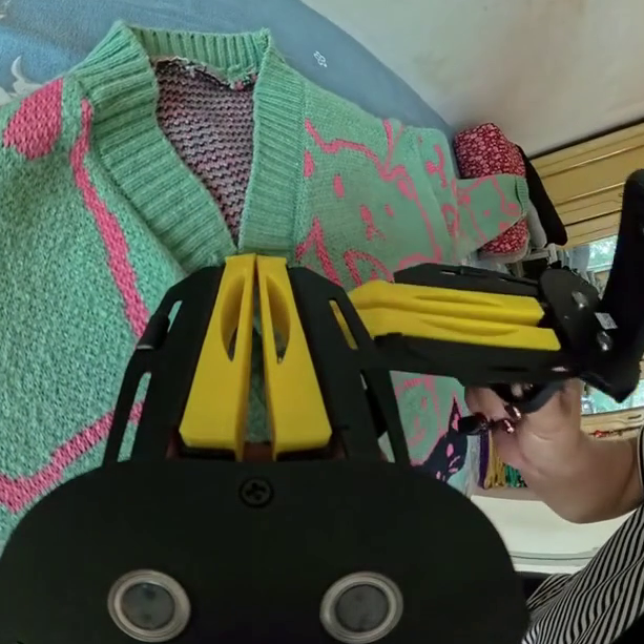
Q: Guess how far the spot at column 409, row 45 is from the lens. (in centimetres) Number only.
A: 39
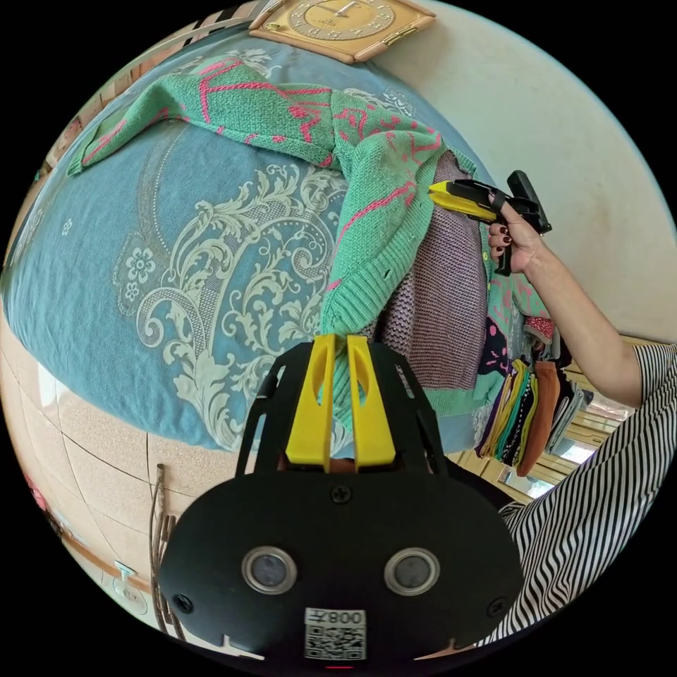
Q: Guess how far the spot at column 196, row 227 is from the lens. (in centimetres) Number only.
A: 14
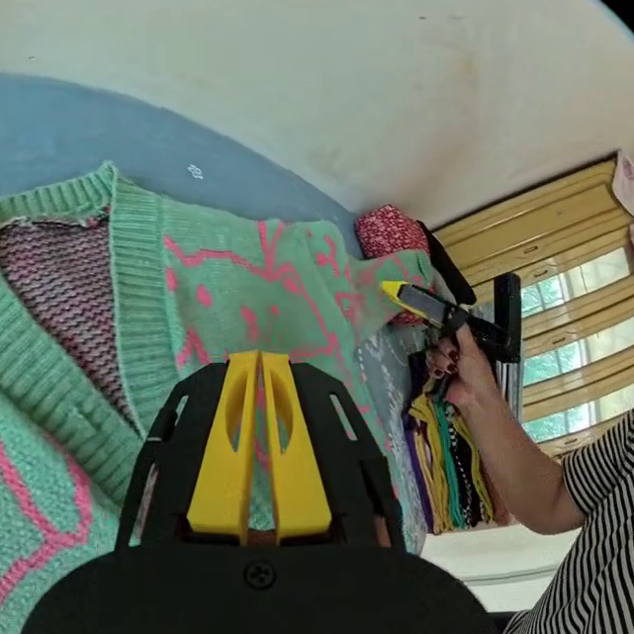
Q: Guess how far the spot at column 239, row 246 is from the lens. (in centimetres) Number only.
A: 27
